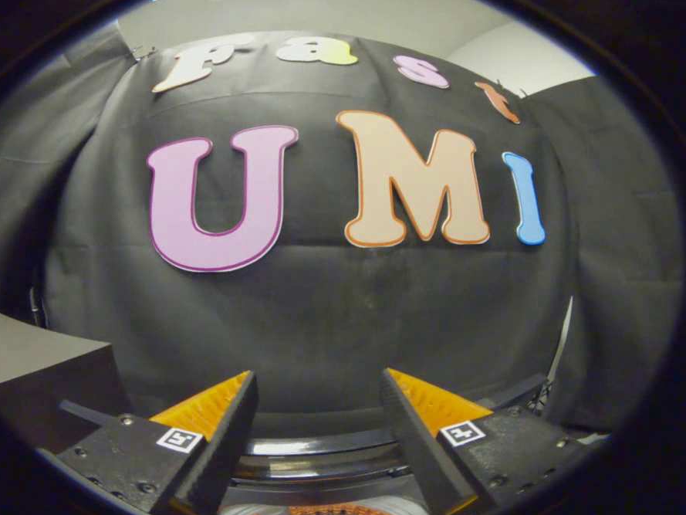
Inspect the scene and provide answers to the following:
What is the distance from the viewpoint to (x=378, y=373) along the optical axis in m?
0.170

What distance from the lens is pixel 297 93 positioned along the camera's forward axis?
17.1 cm

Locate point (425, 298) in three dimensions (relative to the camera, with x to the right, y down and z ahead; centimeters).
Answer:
(6.2, 3.4, 17.8)

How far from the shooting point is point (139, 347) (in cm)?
13.7

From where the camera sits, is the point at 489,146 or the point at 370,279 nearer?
the point at 370,279

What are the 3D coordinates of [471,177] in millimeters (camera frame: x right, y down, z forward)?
(114, -82, 193)

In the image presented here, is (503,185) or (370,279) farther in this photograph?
(503,185)

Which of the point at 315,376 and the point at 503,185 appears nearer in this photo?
the point at 315,376

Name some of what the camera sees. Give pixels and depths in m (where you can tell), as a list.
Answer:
- thin pale pole [562,349]
- black cloth wall [315,318]: 0.164 m
- washing machine [315,469]

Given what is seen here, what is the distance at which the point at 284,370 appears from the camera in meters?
0.157

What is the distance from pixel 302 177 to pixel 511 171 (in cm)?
22.0

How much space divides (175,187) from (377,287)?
169 millimetres

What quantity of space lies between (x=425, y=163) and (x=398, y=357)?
0.567ft

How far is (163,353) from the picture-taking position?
0.141 meters

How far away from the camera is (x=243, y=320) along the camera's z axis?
155 millimetres

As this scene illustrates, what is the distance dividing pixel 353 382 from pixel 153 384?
0.165 metres

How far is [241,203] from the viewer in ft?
0.520

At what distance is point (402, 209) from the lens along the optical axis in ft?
0.574
